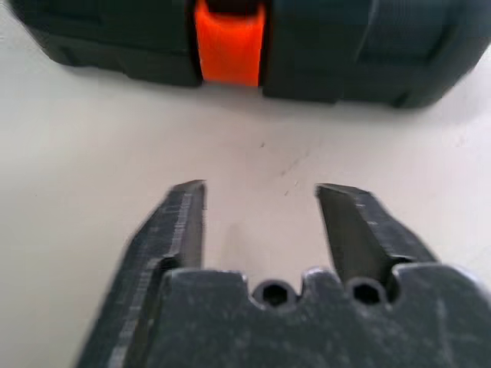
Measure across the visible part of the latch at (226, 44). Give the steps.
Physical span ≈ 2.9 cm
Edges: (224, 83), (229, 17)
Span in the image = √((229 − 224)² + (83 − 17)²) = 66 px
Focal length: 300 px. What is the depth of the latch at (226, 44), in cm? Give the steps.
Distance = focal length × physical span ÷ span in the image = 300 × 2.9 ÷ 66 = 13.2 cm
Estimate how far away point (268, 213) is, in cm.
13.2
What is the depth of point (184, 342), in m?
0.046
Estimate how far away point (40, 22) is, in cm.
13.9
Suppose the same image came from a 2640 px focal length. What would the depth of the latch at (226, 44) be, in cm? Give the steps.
Distance = focal length × physical span ÷ span in the image = 2640 × 2.9 ÷ 66 = 116.0 cm
